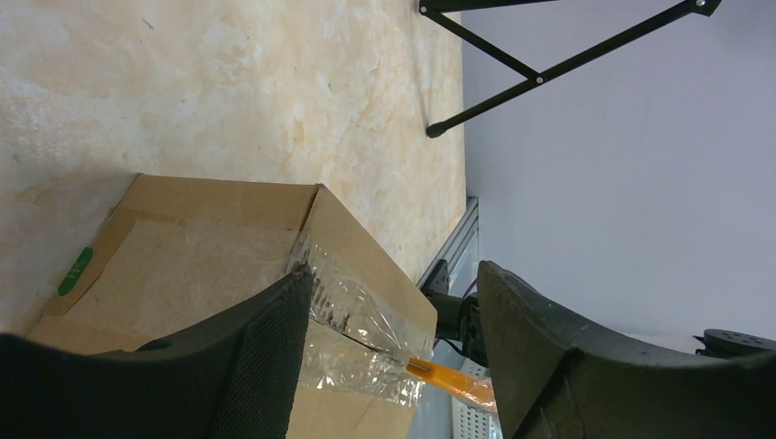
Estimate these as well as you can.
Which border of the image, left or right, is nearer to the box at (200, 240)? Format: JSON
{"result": "left"}
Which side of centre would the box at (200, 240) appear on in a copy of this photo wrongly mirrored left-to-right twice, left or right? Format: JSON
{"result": "left"}
